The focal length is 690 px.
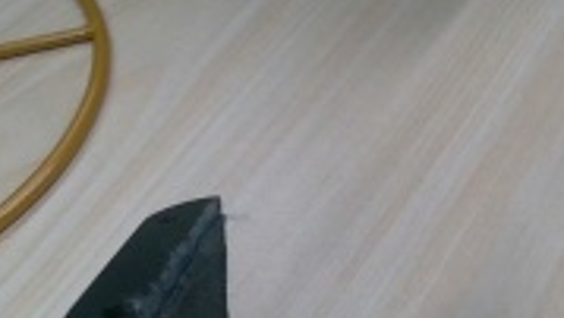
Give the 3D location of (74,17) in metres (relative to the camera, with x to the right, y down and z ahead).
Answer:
(-0.066, -0.045, 0.232)

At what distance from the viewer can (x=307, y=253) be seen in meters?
0.171

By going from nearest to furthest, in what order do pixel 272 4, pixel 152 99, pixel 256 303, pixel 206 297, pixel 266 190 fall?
pixel 206 297 → pixel 256 303 → pixel 266 190 → pixel 152 99 → pixel 272 4

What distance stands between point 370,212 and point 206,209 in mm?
89

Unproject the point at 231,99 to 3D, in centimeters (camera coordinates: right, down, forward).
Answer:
(-1.4, -1.7, 20.6)

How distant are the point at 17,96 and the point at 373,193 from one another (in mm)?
109

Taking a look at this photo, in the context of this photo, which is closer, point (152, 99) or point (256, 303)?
point (256, 303)

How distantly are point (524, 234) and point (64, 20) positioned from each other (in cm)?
15.8

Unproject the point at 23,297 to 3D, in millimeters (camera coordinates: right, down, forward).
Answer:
(-62, 34, 170)

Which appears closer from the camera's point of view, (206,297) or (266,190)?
(206,297)

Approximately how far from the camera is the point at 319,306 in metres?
0.162

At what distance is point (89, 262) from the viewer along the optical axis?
0.175 meters

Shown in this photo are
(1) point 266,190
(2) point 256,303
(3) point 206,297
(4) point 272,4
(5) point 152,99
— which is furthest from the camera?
(4) point 272,4

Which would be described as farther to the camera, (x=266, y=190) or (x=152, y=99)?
(x=152, y=99)

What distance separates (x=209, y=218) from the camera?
0.095 m

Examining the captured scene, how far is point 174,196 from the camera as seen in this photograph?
0.185 m

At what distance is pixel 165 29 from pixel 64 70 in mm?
33

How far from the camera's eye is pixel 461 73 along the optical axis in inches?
8.12

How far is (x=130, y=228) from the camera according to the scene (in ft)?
0.591

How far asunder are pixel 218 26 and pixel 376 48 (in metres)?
0.051

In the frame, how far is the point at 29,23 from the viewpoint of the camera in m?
0.232

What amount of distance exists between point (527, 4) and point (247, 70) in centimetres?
9.6

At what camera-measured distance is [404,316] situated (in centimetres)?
15.9
